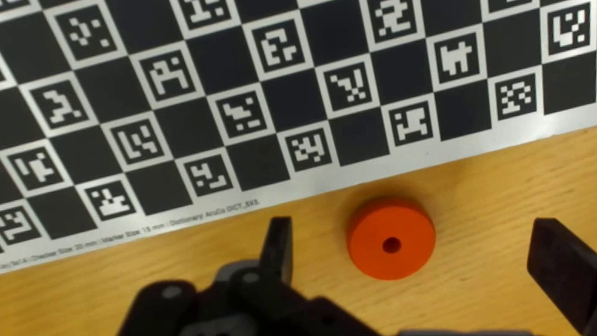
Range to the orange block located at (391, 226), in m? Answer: 0.179 metres from the camera.
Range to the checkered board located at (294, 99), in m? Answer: 0.162 metres from the camera.
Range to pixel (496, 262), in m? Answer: 0.197 metres from the camera.
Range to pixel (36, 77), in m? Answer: 0.159 metres from the camera.
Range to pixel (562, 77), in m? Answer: 0.158 metres from the camera.
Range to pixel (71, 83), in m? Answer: 0.159 metres from the camera.
